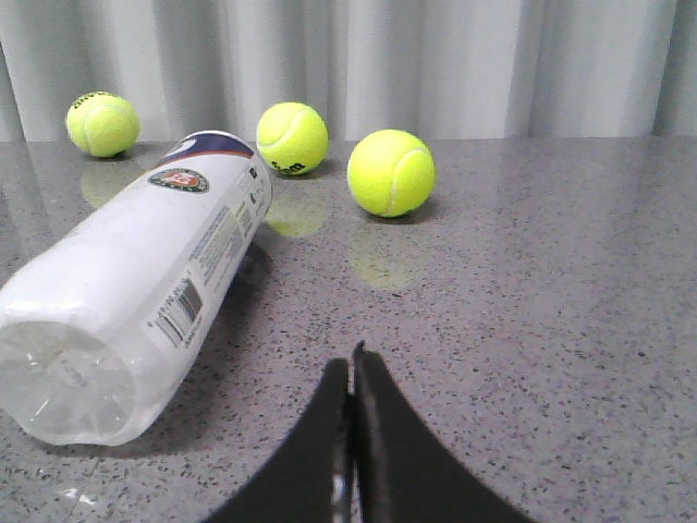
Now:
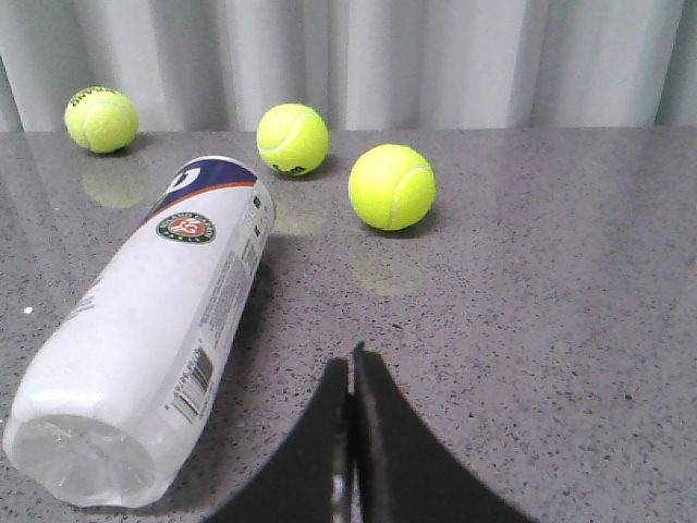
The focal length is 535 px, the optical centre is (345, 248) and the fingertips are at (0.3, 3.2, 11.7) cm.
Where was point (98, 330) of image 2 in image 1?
[82, 249]
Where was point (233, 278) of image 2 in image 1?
[226, 230]
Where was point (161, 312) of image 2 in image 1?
[149, 240]
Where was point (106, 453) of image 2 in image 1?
[83, 378]
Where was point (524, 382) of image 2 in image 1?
[531, 342]
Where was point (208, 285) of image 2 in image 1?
[199, 227]
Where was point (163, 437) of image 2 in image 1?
[145, 355]
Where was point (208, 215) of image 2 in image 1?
[202, 172]
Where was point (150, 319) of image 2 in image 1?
[137, 244]
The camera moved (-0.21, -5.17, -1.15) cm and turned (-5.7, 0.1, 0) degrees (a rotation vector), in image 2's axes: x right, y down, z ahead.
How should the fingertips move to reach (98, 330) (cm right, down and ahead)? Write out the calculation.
In image 1: (82, 249)
Lens distortion: small
Without the rotation = (82, 249) rotated by (5.7, -0.1, 0) degrees = (80, 196)
Disparity in y = 196 − 330 = -134 px
Pixels from centre = 196 − 248 = -52 px
Depth = (focal length × move down − pixels from centre × move ahead) / disparity = (535 × (-5.17) − (-52) × (-1.15)) / (-134) = (-2765.95 − 59.8) / (-134) = -2825.75 / (-134) = 21.1 cm
Right of the camera = (x − centre x) × depth / focal length = (98 − 345) × 21.1 / 535 = -9.7 cm
Down from the camera = (y − centre y) × depth / focal length = (330 − 248) × 21.1 / 535 = 3.2 cm
Offset = (right, down, depth) − fingertips = (-9.7, 3.2, 21.1) − (0.3, 3.2, 11.7) = (-10.0, 0.0, 9.4) cm
Between the fingers? no
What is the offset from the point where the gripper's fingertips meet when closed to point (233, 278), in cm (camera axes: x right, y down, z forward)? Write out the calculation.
In image 1: (226, 230)
Lens distortion: small
Without the rotation = (226, 230) rotated by (5.7, -0.1, 0) degrees = (224, 176)
Disparity in y = 176 − 278 = -102 px
Pixels from centre = 176 − 248 = -72 px
Depth = (focal length × move down − pixels from centre × move ahead) / disparity = (535 × (-5.17) − (-72) × (-1.15)) / (-102) = (-2765.95 − 82.8) / (-102) = -2848.75 / (-102) = 27.9 cm
Right of the camera = (x − centre x) × depth / focal length = (233 − 345) × 27.9 / 535 = -5.8 cm
Down from the camera = (y − centre y) × depth / focal length = (278 − 248) × 27.9 / 535 = 1.6 cm
Offset = (right, down, depth) − fingertips = (-5.8, 1.6, 27.9) − (0.3, 3.2, 11.7) = (-6.1, -1.6, 16.2) cm
Between the fingers? no
